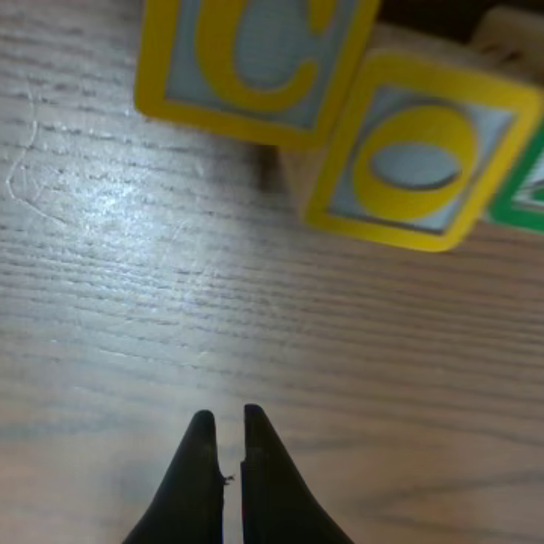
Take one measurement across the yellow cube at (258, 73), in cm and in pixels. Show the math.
Actual size ≈ 3.0 cm
Opposite edges: (138, 73), (352, 73)
Size in pixels = 352 − 138 = 214 px
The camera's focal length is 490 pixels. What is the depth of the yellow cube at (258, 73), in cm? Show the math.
Distance = focal length × actual size ÷ size in pixels = 490 × 3.0 ÷ 214 = 6.9 cm
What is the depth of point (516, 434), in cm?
17.2
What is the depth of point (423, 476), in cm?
18.7
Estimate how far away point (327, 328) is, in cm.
13.9
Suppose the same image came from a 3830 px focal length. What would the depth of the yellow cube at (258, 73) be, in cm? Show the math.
Distance = focal length × actual size ÷ size in pixels = 3830 × 3.0 ÷ 214 = 53.7 cm
